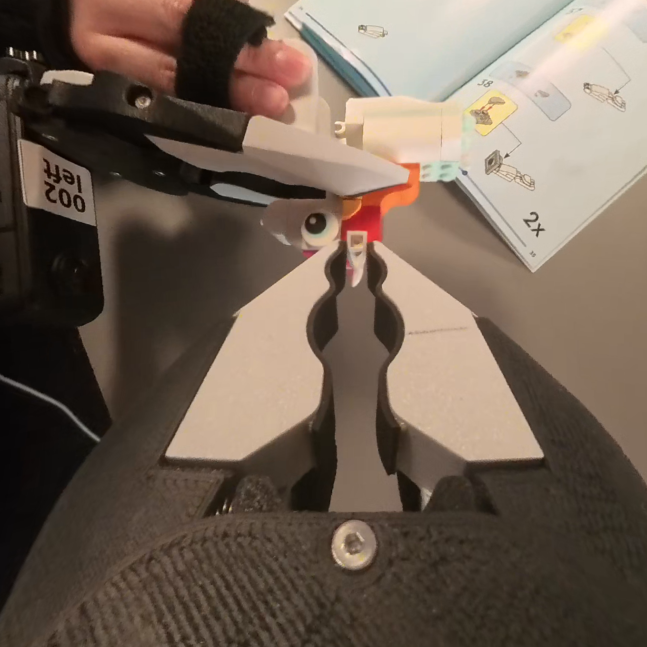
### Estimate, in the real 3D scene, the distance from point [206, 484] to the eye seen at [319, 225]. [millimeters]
111mm.

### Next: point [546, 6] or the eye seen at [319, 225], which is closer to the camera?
The eye seen at [319, 225].

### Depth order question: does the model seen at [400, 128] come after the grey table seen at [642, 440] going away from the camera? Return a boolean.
False

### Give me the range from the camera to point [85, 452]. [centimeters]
27.2cm.

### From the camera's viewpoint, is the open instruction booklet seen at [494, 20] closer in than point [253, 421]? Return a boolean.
False

